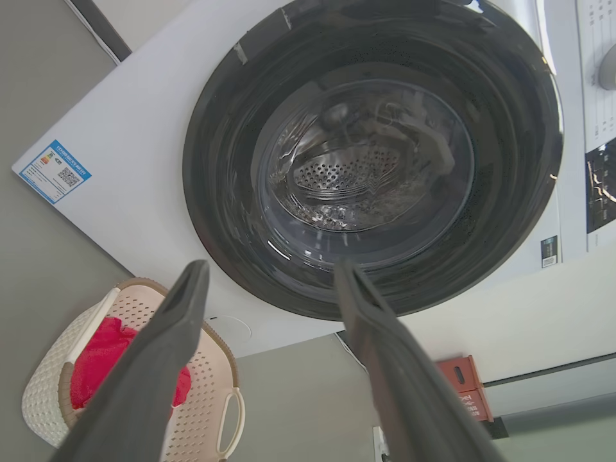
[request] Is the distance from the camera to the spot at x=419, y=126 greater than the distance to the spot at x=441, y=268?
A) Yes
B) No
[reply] B)
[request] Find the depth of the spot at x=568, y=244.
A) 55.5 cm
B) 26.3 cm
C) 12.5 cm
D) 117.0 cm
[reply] A)
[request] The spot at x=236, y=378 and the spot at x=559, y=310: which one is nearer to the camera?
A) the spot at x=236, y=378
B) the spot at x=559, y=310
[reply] A)
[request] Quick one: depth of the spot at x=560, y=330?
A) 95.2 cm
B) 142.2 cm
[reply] B)
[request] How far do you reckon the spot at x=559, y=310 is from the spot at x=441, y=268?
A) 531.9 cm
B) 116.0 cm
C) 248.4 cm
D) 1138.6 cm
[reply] B)
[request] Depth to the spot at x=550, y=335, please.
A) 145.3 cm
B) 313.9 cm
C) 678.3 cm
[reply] A)
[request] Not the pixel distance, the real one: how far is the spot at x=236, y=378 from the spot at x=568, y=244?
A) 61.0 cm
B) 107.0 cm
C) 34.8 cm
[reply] A)
